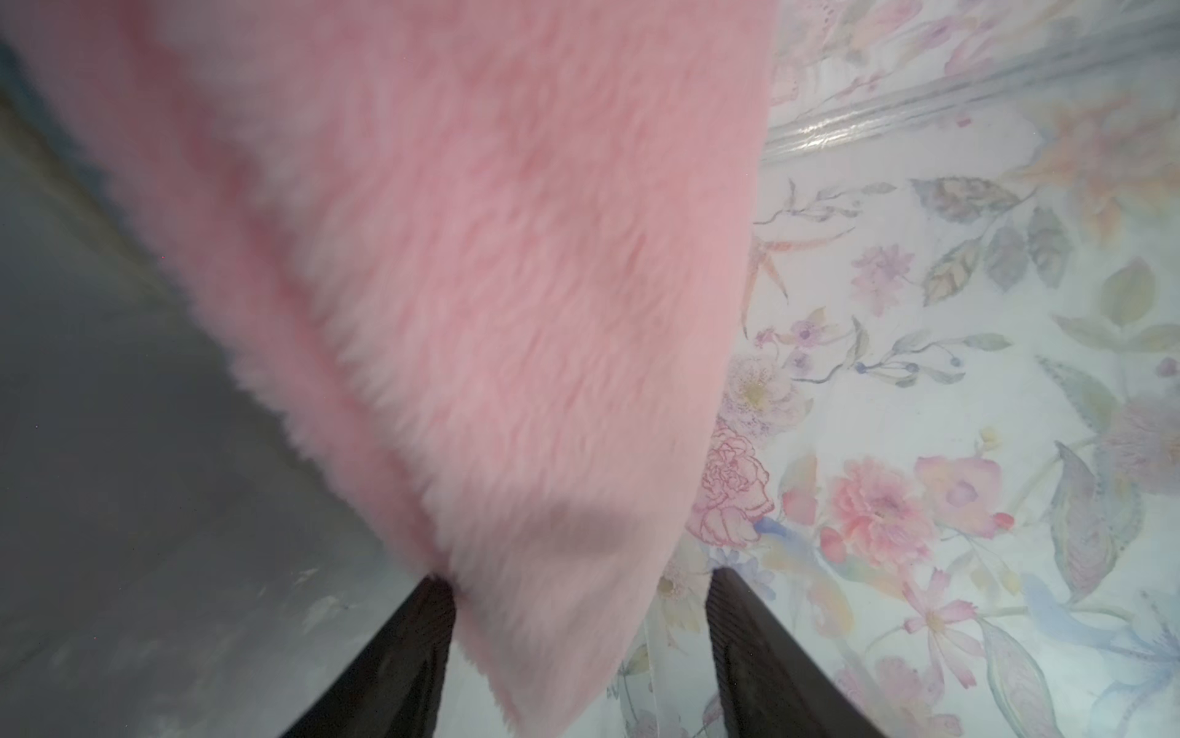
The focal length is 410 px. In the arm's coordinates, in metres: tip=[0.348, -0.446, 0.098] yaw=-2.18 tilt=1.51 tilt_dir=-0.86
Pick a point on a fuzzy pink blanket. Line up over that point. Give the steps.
Fuzzy pink blanket: pixel (436, 198)
Going straight down, the gripper lands at: (281, 628)
Error right in the picture ≈ -0.083 m (as if seen from straight overhead; perspective puts the point's pixel right of the landing spot)
Error up in the picture ≈ 0.011 m
Picture right, in the arm's axes = (cos(yaw), sin(yaw)) = (cos(-2.18), sin(-2.18)) = (-0.572, -0.820)
Picture up, in the arm's axes = (-sin(yaw), cos(yaw)) = (0.820, -0.572)
Move = error right × picture right + error up × picture up = -0.083 × (-0.572, -0.820) + 0.011 × (0.820, -0.572) = (0.056, 0.062) m
Target = tip + move = (0.348, -0.446) + (0.056, 0.062) = (0.404, -0.384) m
Distance to move = √(0.056² + 0.062²) = 0.084 m
Already lined up (within 0.02 m)? 0.084 ≥ 0.02, so no
